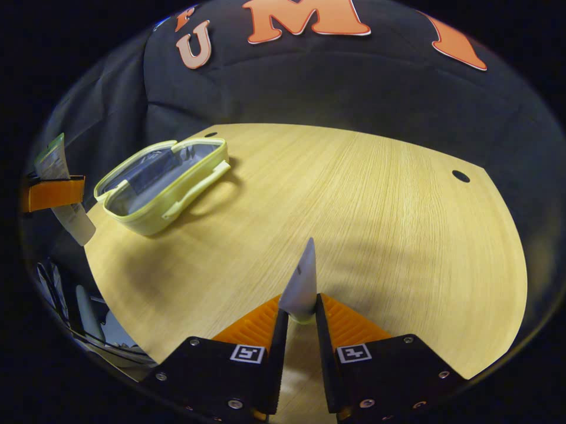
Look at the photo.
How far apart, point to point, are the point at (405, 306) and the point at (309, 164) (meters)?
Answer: 0.354 m
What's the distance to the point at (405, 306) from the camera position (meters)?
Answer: 0.158 m
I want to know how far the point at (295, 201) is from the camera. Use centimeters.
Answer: 31.5 cm
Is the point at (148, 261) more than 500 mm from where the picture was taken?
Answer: no
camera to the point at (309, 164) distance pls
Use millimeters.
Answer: 403 mm
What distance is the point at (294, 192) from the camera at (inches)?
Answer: 13.1 in
